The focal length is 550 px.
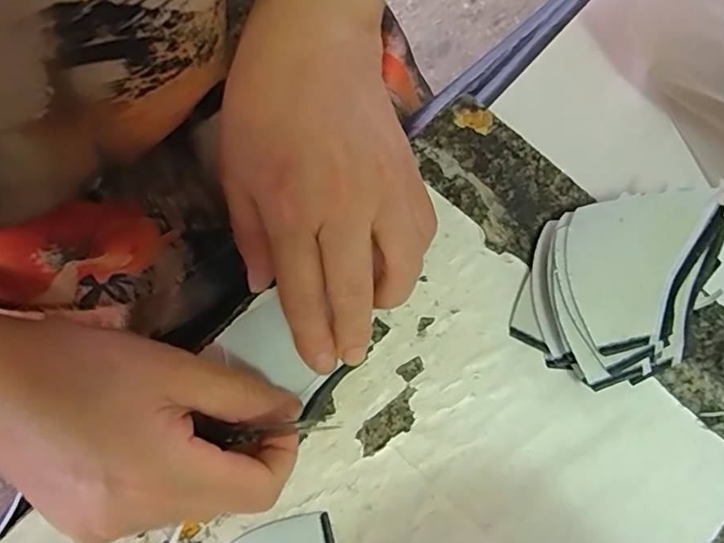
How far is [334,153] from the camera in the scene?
23.2 centimetres

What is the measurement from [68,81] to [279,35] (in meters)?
0.092

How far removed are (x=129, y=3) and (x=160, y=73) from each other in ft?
0.088

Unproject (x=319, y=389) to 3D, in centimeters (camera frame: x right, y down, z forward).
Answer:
(-2.0, 6.0, 27.7)

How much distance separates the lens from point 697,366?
26.0 centimetres

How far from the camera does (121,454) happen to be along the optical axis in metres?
0.201

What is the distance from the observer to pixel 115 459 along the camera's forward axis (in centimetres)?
20.1

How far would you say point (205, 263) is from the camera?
0.376m

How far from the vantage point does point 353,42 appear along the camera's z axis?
0.817ft

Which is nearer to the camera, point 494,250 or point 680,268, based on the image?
point 680,268

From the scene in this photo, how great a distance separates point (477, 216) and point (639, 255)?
0.282ft

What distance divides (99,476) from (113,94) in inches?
6.20

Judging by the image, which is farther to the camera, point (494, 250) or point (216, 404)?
point (494, 250)

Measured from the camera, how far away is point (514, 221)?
0.292m

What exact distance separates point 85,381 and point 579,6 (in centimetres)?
35.0

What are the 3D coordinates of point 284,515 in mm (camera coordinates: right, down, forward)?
(-36, 117, 262)

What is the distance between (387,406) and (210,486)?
94 mm

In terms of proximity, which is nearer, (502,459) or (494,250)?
(502,459)

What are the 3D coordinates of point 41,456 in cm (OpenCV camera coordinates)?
(-11.3, 6.7, 20.8)

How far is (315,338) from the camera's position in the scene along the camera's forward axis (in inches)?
10.22

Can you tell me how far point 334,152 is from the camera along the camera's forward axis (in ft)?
0.762

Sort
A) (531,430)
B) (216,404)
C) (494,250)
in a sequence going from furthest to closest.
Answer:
(494,250), (531,430), (216,404)

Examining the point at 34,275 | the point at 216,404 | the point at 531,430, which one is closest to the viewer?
the point at 216,404
